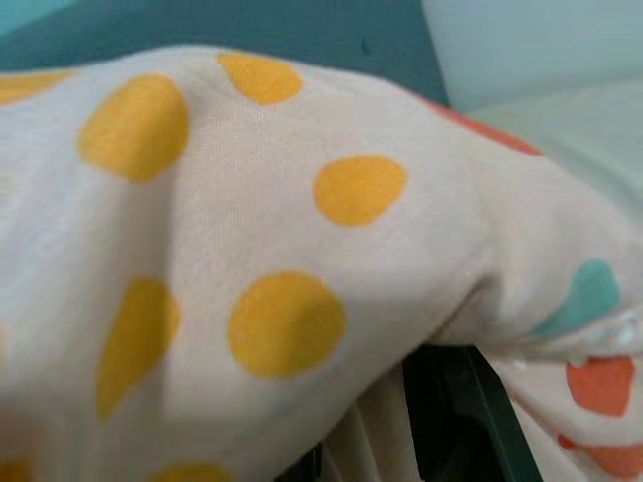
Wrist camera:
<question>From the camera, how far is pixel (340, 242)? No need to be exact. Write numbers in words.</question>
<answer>sixty-one millimetres</answer>
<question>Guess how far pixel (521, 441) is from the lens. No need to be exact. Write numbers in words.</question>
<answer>sixty-four millimetres</answer>
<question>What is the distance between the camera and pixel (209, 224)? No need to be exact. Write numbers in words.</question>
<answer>fifty-nine millimetres</answer>
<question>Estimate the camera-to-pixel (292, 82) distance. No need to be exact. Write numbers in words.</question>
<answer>seventy-two millimetres</answer>
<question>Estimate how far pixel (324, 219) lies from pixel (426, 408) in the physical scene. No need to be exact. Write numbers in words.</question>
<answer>forty-one millimetres</answer>
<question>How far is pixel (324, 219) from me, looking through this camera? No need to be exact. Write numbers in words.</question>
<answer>sixty-two millimetres</answer>
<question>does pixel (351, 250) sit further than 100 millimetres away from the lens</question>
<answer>no</answer>
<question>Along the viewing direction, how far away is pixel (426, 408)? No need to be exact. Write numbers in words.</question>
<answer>seventy-four millimetres</answer>
